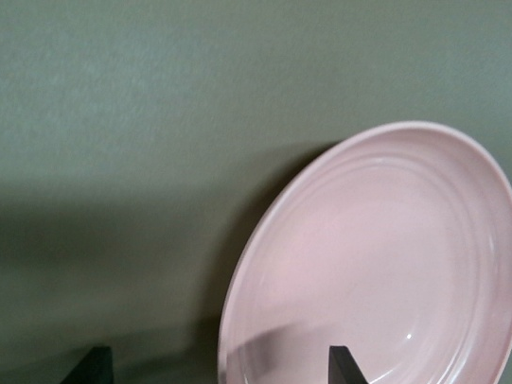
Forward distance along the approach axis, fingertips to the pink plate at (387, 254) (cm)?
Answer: 4.0
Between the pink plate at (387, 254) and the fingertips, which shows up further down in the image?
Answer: the fingertips
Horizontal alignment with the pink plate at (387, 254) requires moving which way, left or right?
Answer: right
